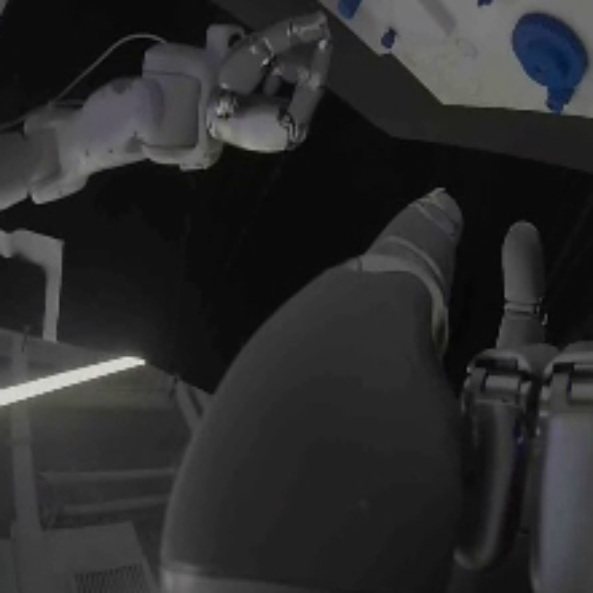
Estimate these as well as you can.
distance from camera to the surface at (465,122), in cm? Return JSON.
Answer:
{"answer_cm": 43.9}
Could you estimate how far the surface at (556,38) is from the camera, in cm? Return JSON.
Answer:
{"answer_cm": 17.4}
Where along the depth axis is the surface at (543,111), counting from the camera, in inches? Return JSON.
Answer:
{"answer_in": 10.7}
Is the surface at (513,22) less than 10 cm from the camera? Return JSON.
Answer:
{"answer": false}
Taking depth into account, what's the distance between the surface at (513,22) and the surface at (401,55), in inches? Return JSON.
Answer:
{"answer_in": 7.3}
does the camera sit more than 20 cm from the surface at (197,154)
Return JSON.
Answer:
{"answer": true}
